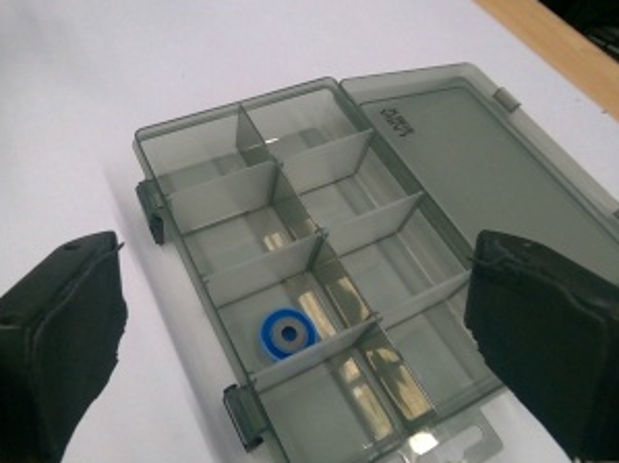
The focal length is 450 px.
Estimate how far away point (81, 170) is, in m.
0.278
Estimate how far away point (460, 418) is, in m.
0.183
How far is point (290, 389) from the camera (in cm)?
21.9
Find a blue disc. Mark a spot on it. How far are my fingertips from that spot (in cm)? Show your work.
Where the fingertips would meet: at (289, 261), depth ≈ 11.2 cm
Blue disc: at (288, 335), depth ≈ 22.9 cm
Forward = object depth - fingertip depth = 22.9 - 11.2 = 11.7 cm
Right of the fingertips ≈ 0.9 cm
Down from the fingertips ≈ 4.6 cm
Straight-line distance = √(forward² + right² + down²) = √(11.7² + 0.9² + 4.6²) = 12.6 cm
